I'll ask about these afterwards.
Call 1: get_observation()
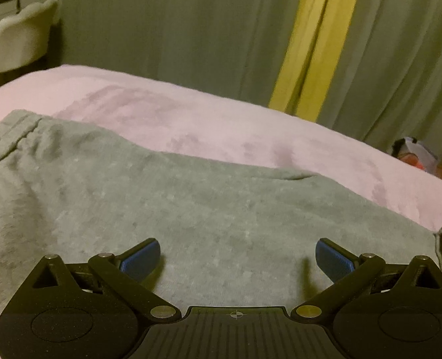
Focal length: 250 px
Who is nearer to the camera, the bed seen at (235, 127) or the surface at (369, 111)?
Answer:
the bed seen at (235, 127)
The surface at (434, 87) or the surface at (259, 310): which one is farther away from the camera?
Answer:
the surface at (434, 87)
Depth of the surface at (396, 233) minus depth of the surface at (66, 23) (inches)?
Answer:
approximately -30.8 inches
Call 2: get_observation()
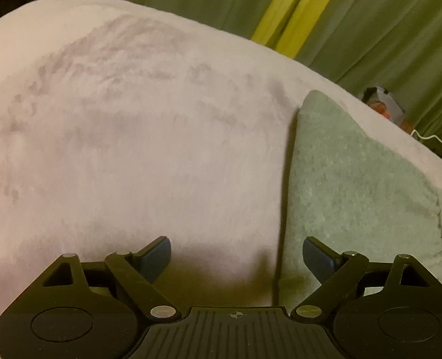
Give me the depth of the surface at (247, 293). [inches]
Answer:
approximately 7.9 inches
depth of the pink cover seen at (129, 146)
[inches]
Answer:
approximately 9.6 inches
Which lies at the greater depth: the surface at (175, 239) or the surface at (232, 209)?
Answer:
the surface at (232, 209)
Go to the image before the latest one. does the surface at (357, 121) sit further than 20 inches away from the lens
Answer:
yes
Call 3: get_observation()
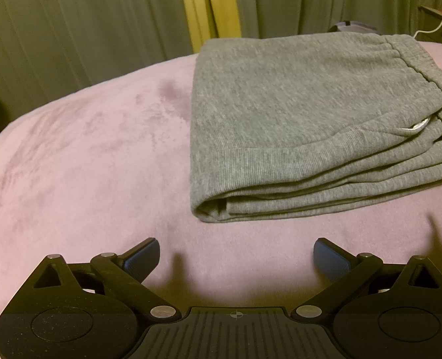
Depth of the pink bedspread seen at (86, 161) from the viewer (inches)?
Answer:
approximately 11.0 inches
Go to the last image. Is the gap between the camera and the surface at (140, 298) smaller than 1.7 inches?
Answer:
no
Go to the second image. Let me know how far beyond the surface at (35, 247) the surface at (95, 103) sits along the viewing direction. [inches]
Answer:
approximately 3.8 inches
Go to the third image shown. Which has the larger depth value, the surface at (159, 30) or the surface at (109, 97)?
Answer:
the surface at (159, 30)
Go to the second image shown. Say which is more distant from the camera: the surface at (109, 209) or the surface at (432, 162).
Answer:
the surface at (432, 162)
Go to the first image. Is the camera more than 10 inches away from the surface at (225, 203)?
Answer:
no
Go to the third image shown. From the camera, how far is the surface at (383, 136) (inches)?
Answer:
approximately 6.2 inches
